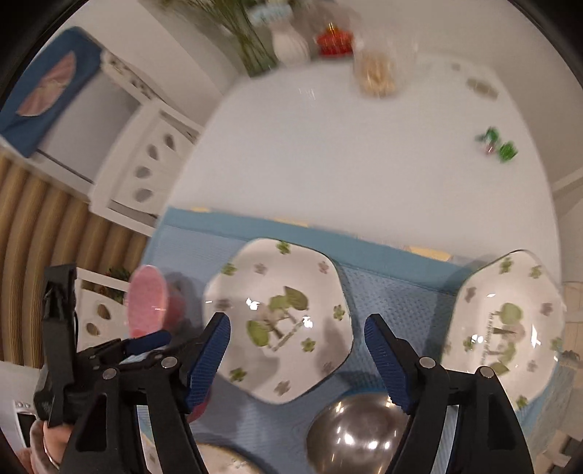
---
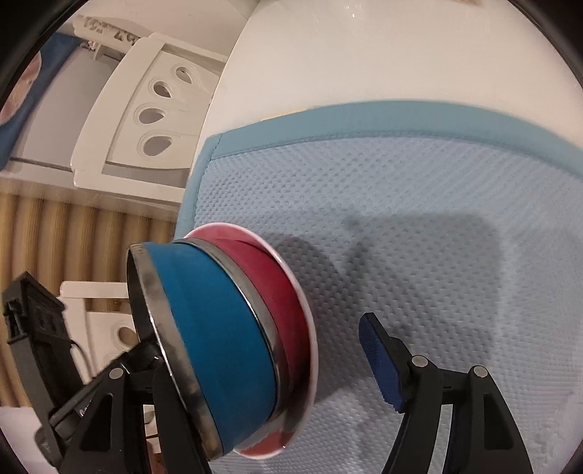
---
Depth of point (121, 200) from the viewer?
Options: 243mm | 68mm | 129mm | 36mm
243mm
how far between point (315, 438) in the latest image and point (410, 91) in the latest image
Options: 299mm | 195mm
299mm
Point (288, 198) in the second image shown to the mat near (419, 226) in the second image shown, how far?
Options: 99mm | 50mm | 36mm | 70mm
99mm
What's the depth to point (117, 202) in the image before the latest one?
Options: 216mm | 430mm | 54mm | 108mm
430mm
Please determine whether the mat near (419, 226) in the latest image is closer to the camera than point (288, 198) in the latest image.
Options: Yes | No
Yes
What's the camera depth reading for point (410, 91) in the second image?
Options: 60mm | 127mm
127mm
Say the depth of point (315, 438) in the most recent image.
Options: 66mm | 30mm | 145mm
145mm
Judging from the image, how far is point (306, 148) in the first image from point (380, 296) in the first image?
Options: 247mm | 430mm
247mm
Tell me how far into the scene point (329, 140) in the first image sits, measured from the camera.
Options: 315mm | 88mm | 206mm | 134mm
315mm
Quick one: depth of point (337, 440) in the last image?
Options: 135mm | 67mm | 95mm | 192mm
135mm
